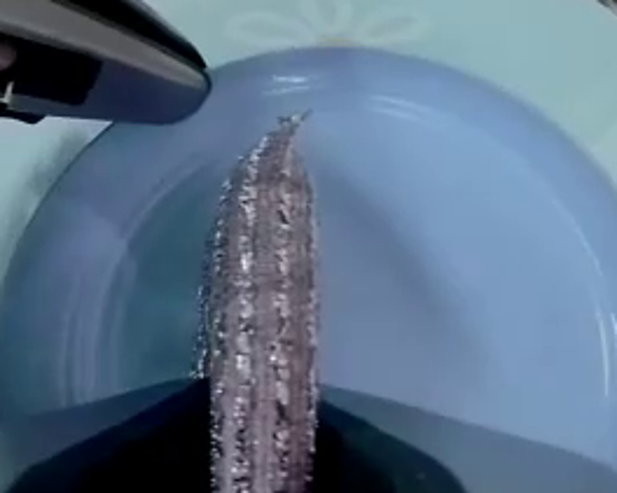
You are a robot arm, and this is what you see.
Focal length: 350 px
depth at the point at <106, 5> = 9.8 cm
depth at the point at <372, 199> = 15.4 cm
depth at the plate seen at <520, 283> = 14.2 cm
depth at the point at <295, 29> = 21.1 cm
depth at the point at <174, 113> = 12.3 cm
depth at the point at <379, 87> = 15.7 cm
